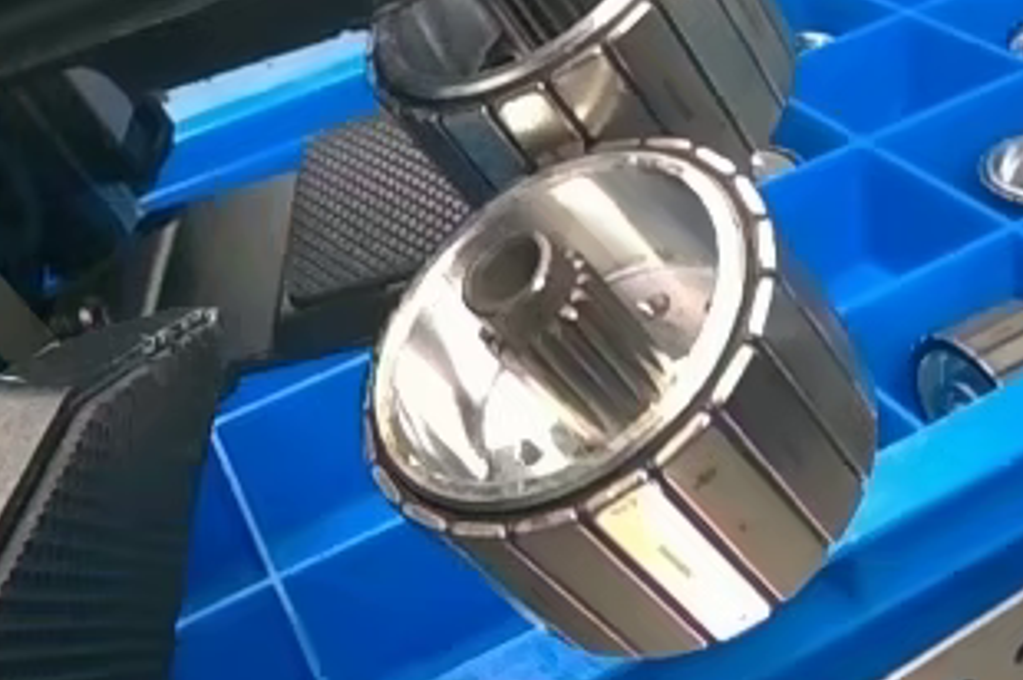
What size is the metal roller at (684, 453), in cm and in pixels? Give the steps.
Actual size: about 3.8 cm
Opposite edges: (462, 231), (807, 576)
Size in the image = sqrt((807 - 462)^2 + (576 - 231)^2) = 488 px
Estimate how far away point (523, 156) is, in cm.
11.3
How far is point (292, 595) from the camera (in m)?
0.24
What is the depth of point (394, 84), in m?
0.11
